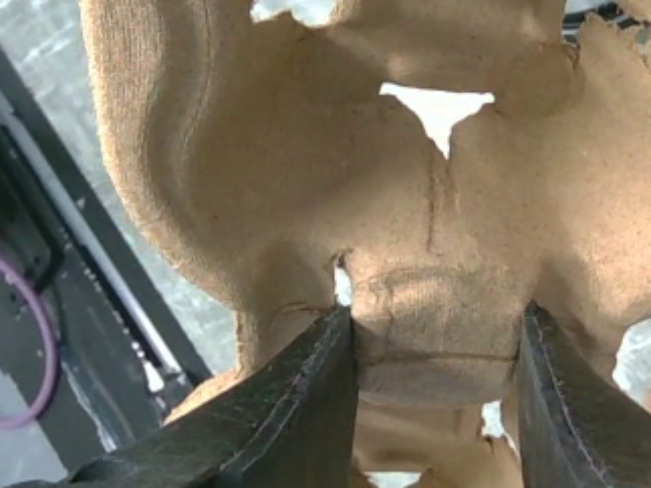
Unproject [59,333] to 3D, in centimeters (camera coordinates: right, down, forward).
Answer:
(-18.3, 6.2, 59.6)

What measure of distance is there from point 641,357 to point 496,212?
0.789 feet

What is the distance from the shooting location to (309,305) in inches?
5.59

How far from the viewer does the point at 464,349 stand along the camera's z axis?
138 mm

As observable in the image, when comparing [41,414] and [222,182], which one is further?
[41,414]

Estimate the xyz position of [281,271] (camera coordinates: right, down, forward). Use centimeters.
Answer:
(-0.7, 0.5, 13.8)

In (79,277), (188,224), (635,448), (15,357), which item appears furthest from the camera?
(15,357)

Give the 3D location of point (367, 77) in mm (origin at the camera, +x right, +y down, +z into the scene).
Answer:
(7, -29, 137)

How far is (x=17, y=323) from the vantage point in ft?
2.029

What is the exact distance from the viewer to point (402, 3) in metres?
0.128

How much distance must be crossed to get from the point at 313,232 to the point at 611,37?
6.0 cm

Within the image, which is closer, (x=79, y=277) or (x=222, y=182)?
(x=222, y=182)

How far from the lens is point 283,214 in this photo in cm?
13.7

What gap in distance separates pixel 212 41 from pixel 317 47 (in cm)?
2.6

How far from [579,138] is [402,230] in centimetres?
3.5

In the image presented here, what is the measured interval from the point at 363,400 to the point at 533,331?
3.9 centimetres

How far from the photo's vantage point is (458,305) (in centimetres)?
13.4

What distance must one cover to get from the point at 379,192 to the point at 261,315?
1.15 inches

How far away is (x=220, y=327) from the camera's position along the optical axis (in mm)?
503

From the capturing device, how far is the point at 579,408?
0.091 m

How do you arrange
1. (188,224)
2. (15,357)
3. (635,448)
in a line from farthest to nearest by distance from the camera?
(15,357)
(188,224)
(635,448)

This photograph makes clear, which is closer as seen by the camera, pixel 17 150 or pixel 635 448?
pixel 635 448

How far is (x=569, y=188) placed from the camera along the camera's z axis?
0.136 metres
